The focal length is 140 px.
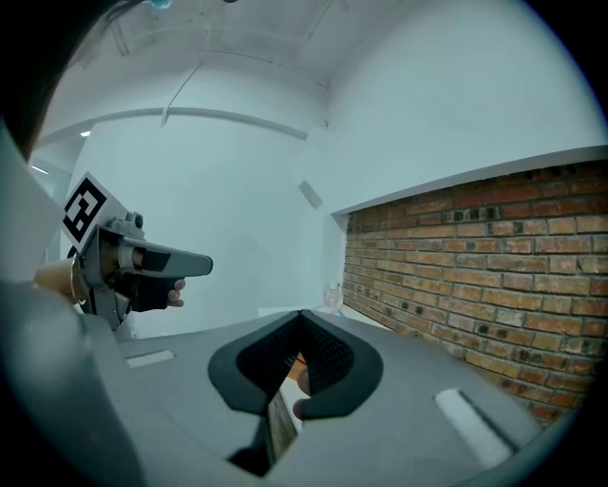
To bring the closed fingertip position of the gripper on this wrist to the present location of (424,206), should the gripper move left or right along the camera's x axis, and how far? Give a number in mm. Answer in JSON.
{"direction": "right", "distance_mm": 575}

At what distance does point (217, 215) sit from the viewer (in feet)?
2.832

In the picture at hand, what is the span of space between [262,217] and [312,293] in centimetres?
67.8

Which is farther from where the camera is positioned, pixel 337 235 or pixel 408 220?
pixel 337 235

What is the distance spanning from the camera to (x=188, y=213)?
78.4 centimetres

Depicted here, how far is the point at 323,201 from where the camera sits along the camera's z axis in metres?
1.039

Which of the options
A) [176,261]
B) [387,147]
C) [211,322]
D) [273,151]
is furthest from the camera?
[273,151]

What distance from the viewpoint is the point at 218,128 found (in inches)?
33.04

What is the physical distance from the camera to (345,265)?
3.477 feet

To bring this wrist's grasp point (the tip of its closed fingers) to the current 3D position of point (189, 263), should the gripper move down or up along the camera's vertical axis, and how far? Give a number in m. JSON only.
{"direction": "up", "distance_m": 0.028}

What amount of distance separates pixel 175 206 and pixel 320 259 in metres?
1.064

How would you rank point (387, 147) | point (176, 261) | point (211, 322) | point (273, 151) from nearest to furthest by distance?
point (176, 261) < point (387, 147) < point (211, 322) < point (273, 151)

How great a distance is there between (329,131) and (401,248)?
114.3cm

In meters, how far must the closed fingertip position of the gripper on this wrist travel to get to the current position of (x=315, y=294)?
0.983

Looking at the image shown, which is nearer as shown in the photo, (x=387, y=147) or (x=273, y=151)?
(x=387, y=147)

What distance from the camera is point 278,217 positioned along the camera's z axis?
1040 mm

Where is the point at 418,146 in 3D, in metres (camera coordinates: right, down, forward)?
(0.474, -0.393, 0.430)

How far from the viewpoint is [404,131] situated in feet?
1.579

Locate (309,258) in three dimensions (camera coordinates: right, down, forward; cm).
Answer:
(4.5, 13.5, 113.3)

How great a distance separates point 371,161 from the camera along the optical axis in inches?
26.73

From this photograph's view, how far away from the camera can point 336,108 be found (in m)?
1.014

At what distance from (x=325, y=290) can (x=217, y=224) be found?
2.834 ft

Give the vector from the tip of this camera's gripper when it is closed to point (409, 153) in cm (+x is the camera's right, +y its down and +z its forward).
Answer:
(46.0, -42.7, 36.5)

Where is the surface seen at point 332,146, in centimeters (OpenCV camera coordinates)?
(24.4, -78.2, 105.2)

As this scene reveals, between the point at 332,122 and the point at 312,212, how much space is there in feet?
2.876

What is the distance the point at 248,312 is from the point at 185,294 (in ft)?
1.473

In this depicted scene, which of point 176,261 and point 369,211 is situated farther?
point 369,211
